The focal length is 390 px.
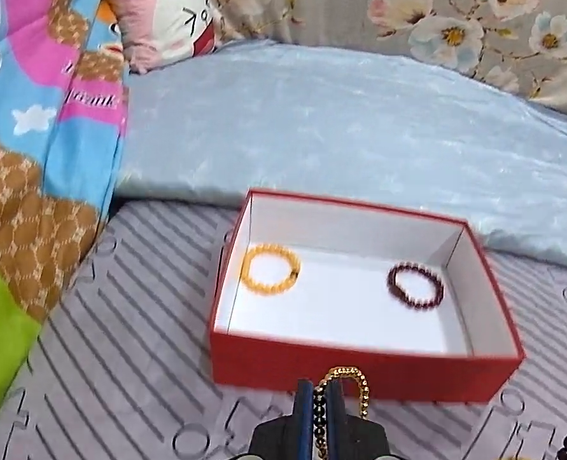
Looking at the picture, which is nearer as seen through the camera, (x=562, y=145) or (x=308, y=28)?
(x=562, y=145)

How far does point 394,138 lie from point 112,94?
452 millimetres

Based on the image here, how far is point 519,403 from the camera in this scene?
269mm

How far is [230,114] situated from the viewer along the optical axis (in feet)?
2.01

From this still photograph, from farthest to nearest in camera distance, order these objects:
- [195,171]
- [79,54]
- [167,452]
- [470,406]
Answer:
[79,54], [195,171], [470,406], [167,452]

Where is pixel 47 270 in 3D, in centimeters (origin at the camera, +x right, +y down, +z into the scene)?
(-25.7, 3.5, 36.9)

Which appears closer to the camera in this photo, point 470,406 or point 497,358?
point 497,358

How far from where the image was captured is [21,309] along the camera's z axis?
33.0 cm

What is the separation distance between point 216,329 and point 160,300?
119 mm

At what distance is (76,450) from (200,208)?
30.3cm

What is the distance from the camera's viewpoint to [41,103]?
1.392 feet

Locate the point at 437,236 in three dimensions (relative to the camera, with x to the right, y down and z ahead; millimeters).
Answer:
(162, 3, 391)

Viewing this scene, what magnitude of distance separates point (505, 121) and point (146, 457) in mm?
1036

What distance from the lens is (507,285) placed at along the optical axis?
396 mm

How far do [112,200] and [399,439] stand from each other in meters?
0.41

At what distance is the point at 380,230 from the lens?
15.51 inches

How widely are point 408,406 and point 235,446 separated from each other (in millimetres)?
136

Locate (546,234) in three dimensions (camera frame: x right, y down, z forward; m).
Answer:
(0.351, -0.005, 0.443)

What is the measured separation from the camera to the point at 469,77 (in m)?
1.06

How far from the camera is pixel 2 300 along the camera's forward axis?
0.29 metres

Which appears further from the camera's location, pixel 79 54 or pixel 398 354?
pixel 79 54

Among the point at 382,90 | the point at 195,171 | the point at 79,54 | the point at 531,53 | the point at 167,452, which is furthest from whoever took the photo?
the point at 531,53

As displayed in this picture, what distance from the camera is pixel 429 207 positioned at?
0.45 metres
